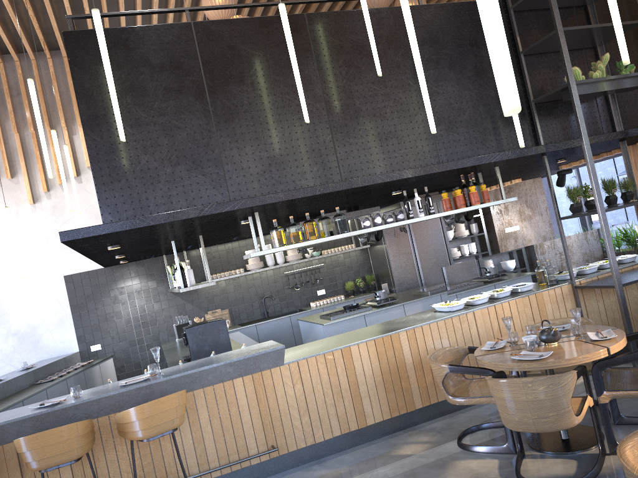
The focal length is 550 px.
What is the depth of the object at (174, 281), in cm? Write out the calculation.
Edges: (174, 275), (175, 288)
Actual span ≈ 18.9 cm
Apparent span = √((175 − 174)² + (288 − 275)²) = 13 px
Distance = focal length × actual span / apparent span = 550 × 18.9 / 13 = 799.6 cm
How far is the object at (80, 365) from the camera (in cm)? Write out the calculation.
Edges: (71, 368), (90, 360)
Actual span ≈ 30.4 cm
Apparent span = √((90 − 71)² + (368 − 360)²) = 21 px
Distance = focal length × actual span / apparent span = 550 × 30.4 / 21 = 796.2 cm
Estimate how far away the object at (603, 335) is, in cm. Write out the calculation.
Edges: (589, 337), (614, 333)
Actual span ≈ 19.2 cm
Apparent span = √((614 − 589)² + (337 − 333)²) = 25 px
Distance = focal length × actual span / apparent span = 550 × 19.2 / 25 = 422.4 cm
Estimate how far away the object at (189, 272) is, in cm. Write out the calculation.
Edges: (187, 262), (191, 286)
Actual span ≈ 31.0 cm
Apparent span = √((191 − 187)² + (286 − 262)²) = 24 px
Distance = focal length × actual span / apparent span = 550 × 31.0 / 24 = 710.4 cm
